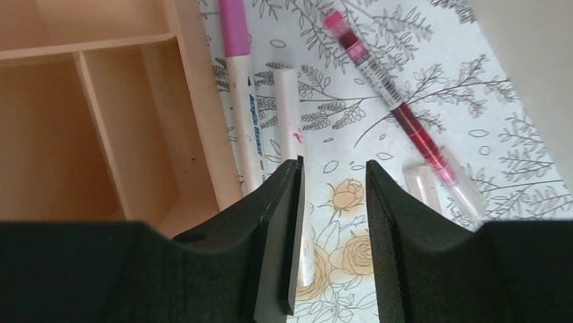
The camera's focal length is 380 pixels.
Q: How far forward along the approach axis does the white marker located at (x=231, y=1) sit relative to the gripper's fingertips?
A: Around 3.2 in to go.
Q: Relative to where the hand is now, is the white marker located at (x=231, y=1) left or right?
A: Left, no doubt.
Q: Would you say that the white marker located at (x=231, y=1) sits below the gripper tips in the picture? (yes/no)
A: No.
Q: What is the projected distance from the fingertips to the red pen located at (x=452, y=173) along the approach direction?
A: 1.1 in from the fingertips.
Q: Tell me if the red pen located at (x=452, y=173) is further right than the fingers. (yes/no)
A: yes
